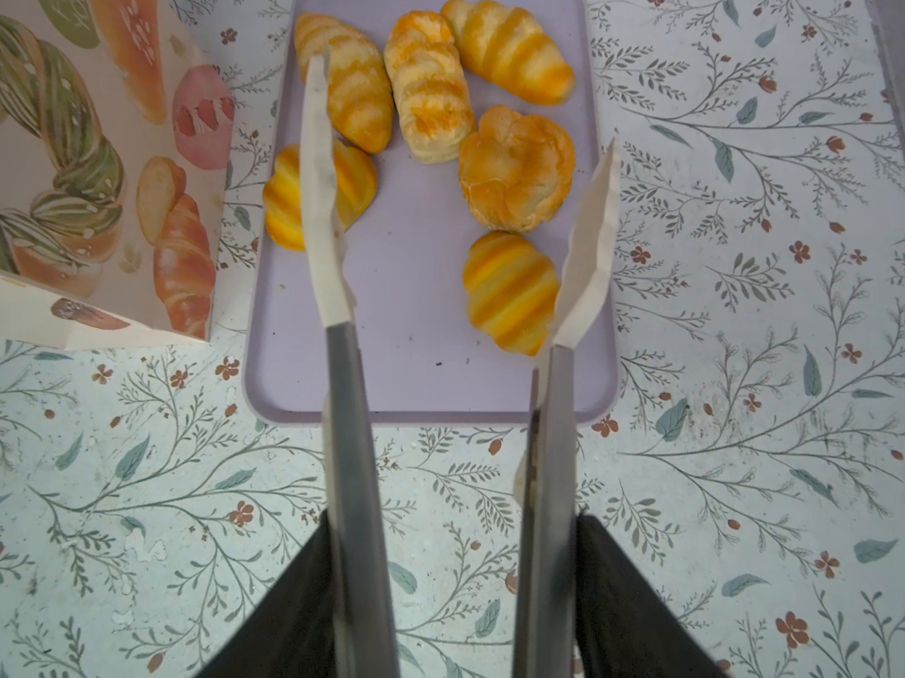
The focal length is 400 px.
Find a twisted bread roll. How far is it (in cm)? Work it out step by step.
Location: (421, 55)
Opposite edges: (394, 95), (464, 77)
Size in the image = sqrt((464 - 394)**2 + (95 - 77)**2) = 72 px
Actual size ~ 5.6 cm
Depth = focal length * actual size / size in the image = 400 * 5.6 / 72 = 31.1 cm
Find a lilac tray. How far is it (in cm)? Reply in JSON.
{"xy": [440, 374], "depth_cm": 29.6}
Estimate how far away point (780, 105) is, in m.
0.356
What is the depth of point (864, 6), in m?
0.383
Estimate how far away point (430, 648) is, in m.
0.256
